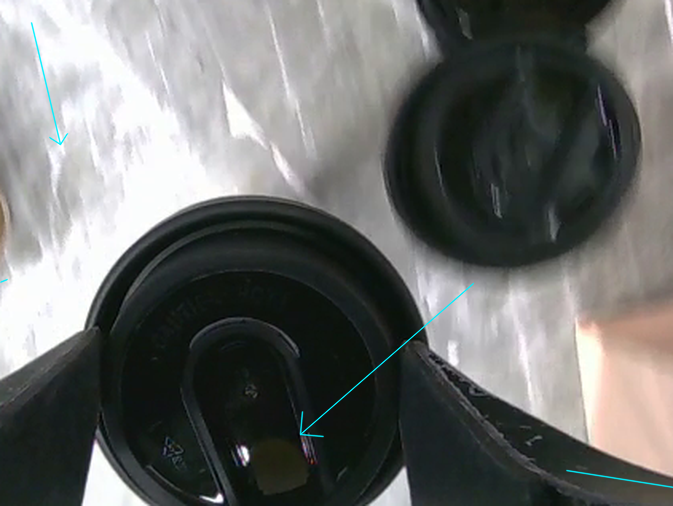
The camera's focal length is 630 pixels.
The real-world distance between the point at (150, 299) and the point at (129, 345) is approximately 1.2 cm.
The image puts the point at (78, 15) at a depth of 29.8 cm.
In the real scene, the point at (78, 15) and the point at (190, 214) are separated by 20.5 cm, point to point.
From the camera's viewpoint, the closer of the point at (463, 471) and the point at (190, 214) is the point at (463, 471).
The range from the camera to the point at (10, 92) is 29.9 cm.
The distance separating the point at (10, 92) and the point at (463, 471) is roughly 29.4 cm.
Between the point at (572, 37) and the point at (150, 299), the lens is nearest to the point at (150, 299).
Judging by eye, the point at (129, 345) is 14.2 cm from the camera.
